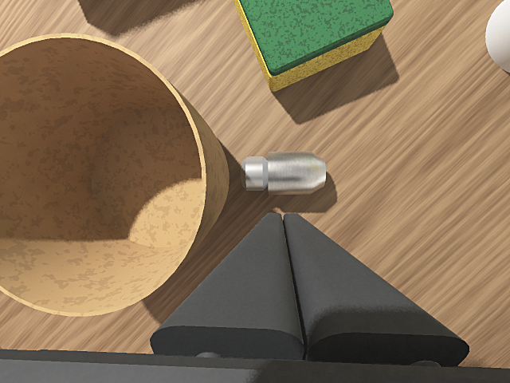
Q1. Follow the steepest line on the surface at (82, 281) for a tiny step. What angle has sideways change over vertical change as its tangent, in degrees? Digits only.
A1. 2

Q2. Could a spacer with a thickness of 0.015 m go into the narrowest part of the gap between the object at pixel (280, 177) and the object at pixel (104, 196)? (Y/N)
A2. N

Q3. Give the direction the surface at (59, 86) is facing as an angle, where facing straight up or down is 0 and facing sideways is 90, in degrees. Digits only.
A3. 87

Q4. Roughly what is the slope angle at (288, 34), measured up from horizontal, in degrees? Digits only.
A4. 0

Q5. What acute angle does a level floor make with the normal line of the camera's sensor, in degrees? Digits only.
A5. 85

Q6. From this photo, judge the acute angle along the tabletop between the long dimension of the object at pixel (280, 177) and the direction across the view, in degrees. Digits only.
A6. 1

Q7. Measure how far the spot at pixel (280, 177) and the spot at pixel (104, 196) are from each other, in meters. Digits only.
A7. 0.105

